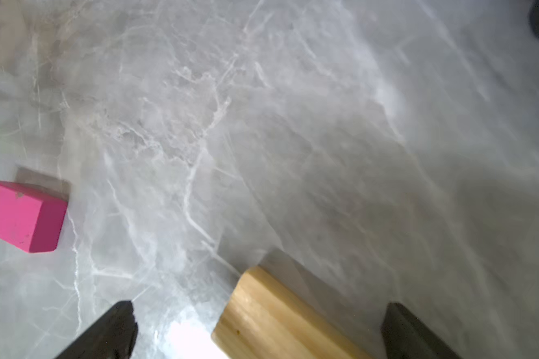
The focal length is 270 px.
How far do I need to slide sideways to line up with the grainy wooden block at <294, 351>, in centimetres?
Roughly 1.1 centimetres to the right for the grainy wooden block at <294, 351>.
